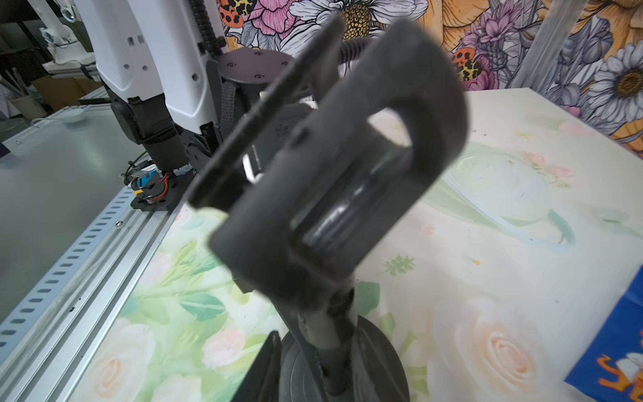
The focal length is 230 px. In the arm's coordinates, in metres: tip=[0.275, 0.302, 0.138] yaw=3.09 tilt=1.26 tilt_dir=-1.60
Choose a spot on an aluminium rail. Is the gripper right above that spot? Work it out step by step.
Aluminium rail: pixel (119, 273)
Going straight down, the gripper lands at: (327, 396)
Gap right in the image ≈ -0.253 m
Gap up in the image ≈ 0.113 m
Image right, in the arm's axes = (cos(yaw), sin(yaw)) = (cos(3.09), sin(3.09)) = (-0.999, 0.052)
Image up, in the arm's axes = (-sin(yaw), cos(yaw)) = (-0.052, -0.999)
Move = gap right × image right + gap up × image up = -0.253 × (-0.999, 0.052) + 0.113 × (-0.052, -0.999) = (0.247, -0.126) m
Goal = tip + move = (0.275, 0.302) + (0.247, -0.126) = (0.522, 0.176) m
Length of the move = √(0.247² + (-0.126)²) = 0.277 m
Lined up (within 0.02 m)? 0.277 ≥ 0.02, so no
